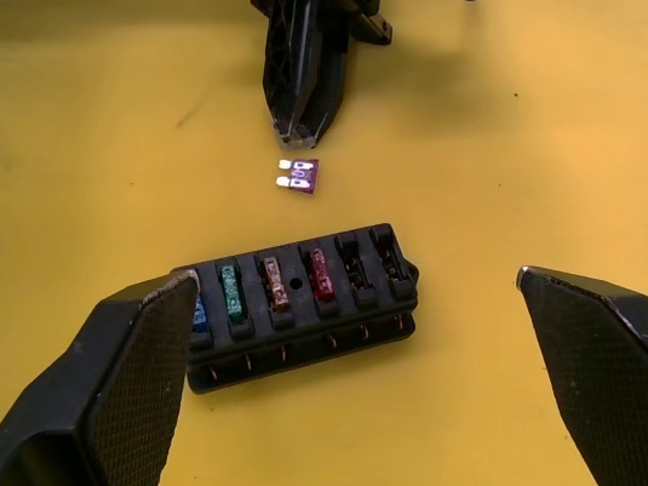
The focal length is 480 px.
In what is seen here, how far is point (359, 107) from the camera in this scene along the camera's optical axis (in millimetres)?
256

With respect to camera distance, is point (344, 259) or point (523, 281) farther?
point (344, 259)

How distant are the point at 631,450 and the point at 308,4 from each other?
0.22 meters

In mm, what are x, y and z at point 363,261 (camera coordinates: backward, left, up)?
(-186, -15, -7)

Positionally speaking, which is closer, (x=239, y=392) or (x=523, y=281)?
(x=523, y=281)

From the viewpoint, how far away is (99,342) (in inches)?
2.62

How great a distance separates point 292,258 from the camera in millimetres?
183

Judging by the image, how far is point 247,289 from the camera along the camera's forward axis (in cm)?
17.6

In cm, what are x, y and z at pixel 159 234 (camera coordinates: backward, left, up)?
(-21.0, 7.4, 0.4)

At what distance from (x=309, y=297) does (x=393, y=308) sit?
0.03m

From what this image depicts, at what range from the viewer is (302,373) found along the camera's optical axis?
0.630ft

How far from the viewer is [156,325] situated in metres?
0.08

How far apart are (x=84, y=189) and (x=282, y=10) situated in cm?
12.8

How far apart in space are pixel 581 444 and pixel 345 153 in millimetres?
182

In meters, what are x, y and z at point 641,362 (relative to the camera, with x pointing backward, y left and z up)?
(-0.067, -0.045, -0.017)

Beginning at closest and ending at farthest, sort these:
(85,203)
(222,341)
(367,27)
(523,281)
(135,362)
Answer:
(135,362) → (523,281) → (222,341) → (85,203) → (367,27)

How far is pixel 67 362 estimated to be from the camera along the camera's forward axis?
6.4 centimetres

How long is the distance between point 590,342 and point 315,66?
195 mm

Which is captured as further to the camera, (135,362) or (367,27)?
(367,27)

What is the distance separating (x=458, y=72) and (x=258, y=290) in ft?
0.60

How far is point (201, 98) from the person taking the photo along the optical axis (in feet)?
0.81

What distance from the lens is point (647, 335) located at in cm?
6.9

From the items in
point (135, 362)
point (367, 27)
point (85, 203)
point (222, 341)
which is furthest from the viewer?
point (367, 27)
